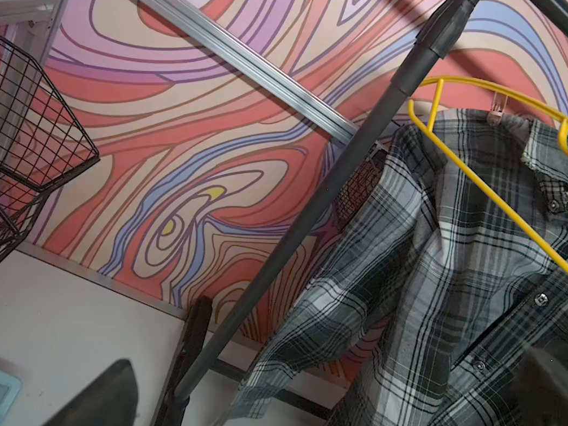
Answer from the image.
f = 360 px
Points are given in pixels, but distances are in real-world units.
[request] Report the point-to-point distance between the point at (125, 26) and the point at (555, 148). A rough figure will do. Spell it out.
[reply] Five hundred forty-seven millimetres.
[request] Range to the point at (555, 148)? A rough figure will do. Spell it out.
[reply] Three hundred fifty-one millimetres.
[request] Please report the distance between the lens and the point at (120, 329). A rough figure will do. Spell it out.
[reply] Six hundred thirty-eight millimetres.
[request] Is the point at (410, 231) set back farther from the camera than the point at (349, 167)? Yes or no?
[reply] Yes.
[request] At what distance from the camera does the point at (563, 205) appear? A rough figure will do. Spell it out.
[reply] Three hundred forty-five millimetres.
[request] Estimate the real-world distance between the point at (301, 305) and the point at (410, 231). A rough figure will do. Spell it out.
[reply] One hundred seventy-four millimetres.
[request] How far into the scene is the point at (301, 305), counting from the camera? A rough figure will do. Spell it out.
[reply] Five hundred nine millimetres.
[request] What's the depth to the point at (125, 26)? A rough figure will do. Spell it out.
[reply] Four hundred ninety-six millimetres.
